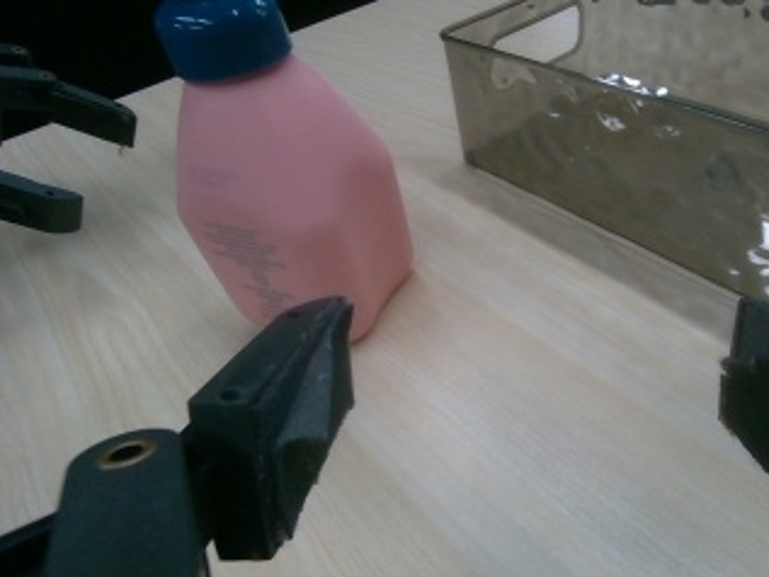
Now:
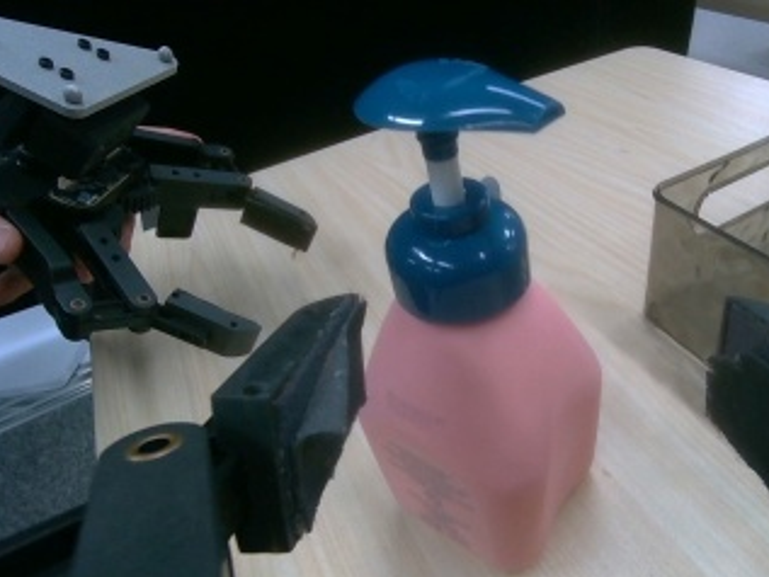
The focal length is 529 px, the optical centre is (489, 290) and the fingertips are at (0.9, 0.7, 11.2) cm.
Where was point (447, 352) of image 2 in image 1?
[227, 109]
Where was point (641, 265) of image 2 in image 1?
[453, 123]
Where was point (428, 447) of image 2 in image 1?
[231, 207]
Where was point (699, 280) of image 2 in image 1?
[510, 120]
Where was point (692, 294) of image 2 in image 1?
[506, 136]
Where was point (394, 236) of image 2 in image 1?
[163, 13]
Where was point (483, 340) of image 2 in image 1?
[254, 94]
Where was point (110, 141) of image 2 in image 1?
out of view
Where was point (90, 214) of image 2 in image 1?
out of view
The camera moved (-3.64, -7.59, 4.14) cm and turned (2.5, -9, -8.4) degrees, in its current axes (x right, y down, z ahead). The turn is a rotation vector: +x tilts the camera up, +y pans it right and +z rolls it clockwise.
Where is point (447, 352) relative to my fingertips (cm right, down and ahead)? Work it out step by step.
Same point in image 1: (227, 109)
Lens distortion: small
With the camera's turn undone = (227, 109) rotated by (-2.5, 9, 8.4) degrees = (351, 116)
Disparity in y = 116 − 352 = -236 px
Pixels from centre = 116 − 290 = -174 px
Depth = (focal length × move down − pixels from centre × move ahead) / disparity = (529 × (-7.59) − (-174) × 4.14) / (-236) = (-4015.11 − (-720.36)) / (-236) = -3294.75 / (-236) = 14.0 cm
Right of the camera = (x − centre x) × depth / focal length = (447 − 489) × 14.0 / 529 = -1.1 cm
Down from the camera = (y − centre y) × depth / focal length = (352 − 290) × 14.0 / 529 = 1.6 cm
Offset = (right, down, depth) − fingertips = (-1.1, 1.6, 14.0) − (0.9, 0.7, 11.2) = (-2.0, 0.9, 2.8) cm
Would the fingertips close on that exact spot? no
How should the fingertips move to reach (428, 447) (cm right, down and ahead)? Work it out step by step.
Same point in image 1: (231, 207)
Lens distortion: small
With the camera's turn undone = (231, 207) rotated by (-2.5, 9, 8.4) degrees = (340, 206)
Disparity in y = 206 − 447 = -241 px
Pixels from centre = 206 − 290 = -84 px
Depth = (focal length × move down − pixels from centre × move ahead) / disparity = (529 × (-7.59) − (-84) × 4.14) / (-241) = (-4015.11 − (-347.76)) / (-241) = -3667.35 / (-241) = 15.2 cm
Right of the camera = (x − centre x) × depth / focal length = (428 − 489) × 15.2 / 529 = -1.8 cm
Down from the camera = (y − centre y) × depth / focal length = (447 − 290) × 15.2 / 529 = 4.5 cm
Offset = (right, down, depth) − fingertips = (-1.8, 4.5, 15.2) − (0.9, 0.7, 11.2) = (-2.7, 3.8, 4.0) cm
Would the fingertips close on that exact spot? no
